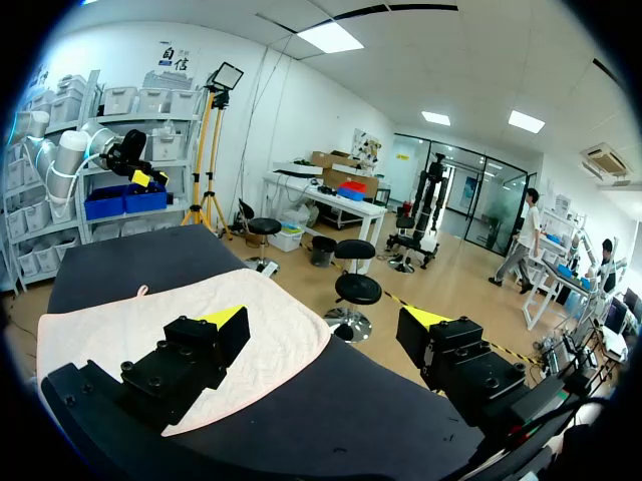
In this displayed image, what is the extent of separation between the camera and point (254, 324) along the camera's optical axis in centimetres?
40.5

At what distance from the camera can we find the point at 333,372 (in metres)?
0.33

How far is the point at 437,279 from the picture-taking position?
2.22 metres

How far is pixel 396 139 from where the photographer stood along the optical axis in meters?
4.18

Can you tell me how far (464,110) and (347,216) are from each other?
2.43 m

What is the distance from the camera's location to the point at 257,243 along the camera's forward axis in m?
2.17

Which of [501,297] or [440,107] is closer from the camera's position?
[501,297]

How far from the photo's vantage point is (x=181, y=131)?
1.37m

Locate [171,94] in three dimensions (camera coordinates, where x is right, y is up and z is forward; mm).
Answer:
(-1351, 1256, 1135)

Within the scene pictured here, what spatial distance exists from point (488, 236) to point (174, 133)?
5.01 metres

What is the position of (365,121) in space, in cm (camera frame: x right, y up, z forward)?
(71.5, 210.5, 335.2)

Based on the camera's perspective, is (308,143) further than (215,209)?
Yes

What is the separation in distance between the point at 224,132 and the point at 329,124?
63.11 inches

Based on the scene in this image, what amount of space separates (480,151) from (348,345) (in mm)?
4383

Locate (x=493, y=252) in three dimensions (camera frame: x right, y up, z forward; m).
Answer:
(3.371, -0.273, 3.281)

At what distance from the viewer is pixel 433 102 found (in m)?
2.29

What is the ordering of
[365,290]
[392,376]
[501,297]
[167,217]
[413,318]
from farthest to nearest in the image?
[501,297], [167,217], [365,290], [392,376], [413,318]

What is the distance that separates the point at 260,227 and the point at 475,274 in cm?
283.9

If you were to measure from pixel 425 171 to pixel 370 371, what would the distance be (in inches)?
100.51

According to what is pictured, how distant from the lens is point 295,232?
86.73 inches

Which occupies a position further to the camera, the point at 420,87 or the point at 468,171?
the point at 468,171

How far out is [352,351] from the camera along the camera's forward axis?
387 millimetres

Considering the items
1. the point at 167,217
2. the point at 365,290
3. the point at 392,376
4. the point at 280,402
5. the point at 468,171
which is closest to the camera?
the point at 280,402
